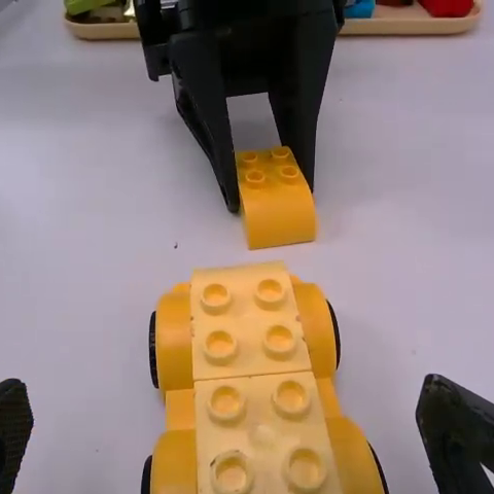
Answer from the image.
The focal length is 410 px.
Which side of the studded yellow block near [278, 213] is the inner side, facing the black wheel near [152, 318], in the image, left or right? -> left
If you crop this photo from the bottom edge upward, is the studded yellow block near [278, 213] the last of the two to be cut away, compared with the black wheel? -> yes
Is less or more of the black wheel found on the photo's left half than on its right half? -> more
